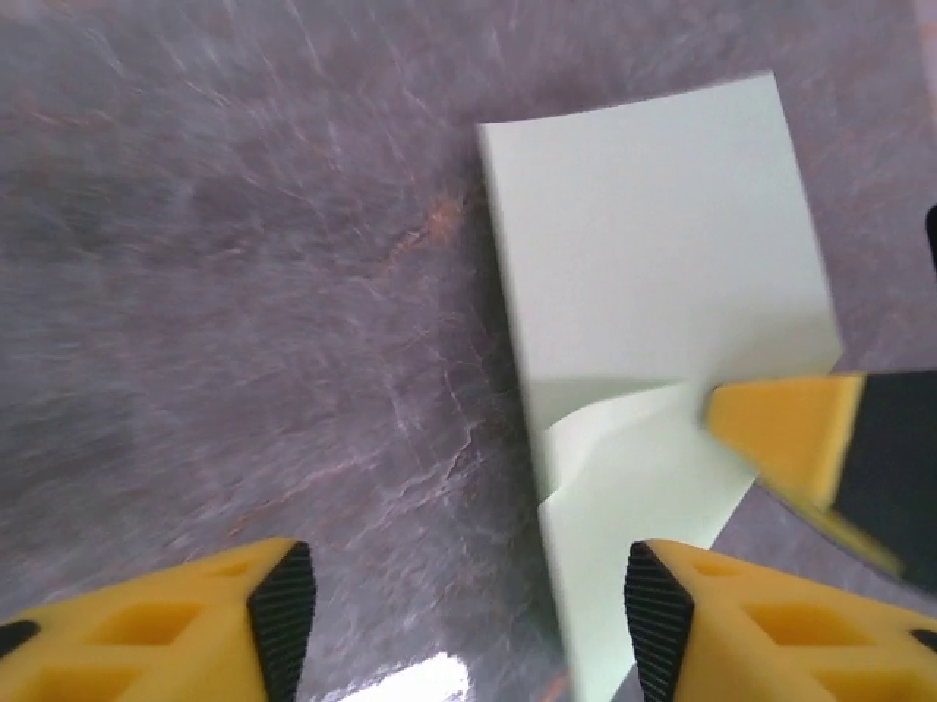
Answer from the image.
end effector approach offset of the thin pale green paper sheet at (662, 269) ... 114 mm.
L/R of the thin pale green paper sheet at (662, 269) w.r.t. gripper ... Right.
